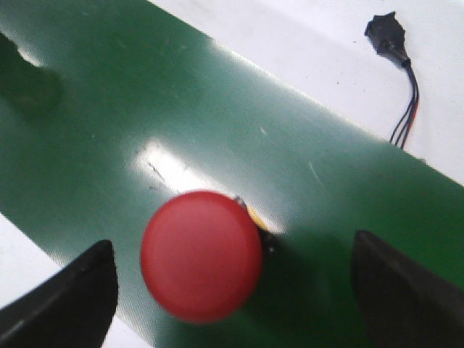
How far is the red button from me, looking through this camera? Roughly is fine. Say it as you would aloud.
ten centimetres

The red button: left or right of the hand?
left

